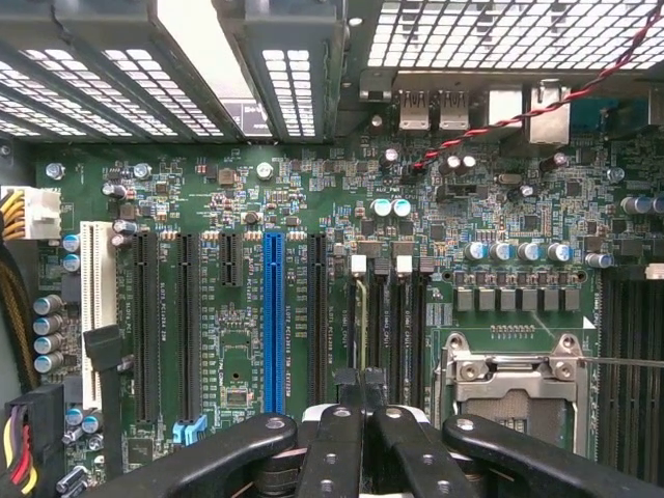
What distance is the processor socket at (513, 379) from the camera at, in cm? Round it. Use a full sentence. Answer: The processor socket at (513, 379) has a depth from the camera of 19 centimeters.
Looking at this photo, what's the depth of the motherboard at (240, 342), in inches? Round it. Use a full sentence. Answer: The distance between the lens and the motherboard at (240, 342) is 8 inches.
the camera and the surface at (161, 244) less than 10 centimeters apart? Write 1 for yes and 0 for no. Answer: 0
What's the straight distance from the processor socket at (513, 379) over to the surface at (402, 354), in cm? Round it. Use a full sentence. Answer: A string stretched from the processor socket at (513, 379) to the surface at (402, 354) would measure 5 centimeters.
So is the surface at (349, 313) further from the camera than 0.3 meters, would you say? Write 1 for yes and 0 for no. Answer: 0
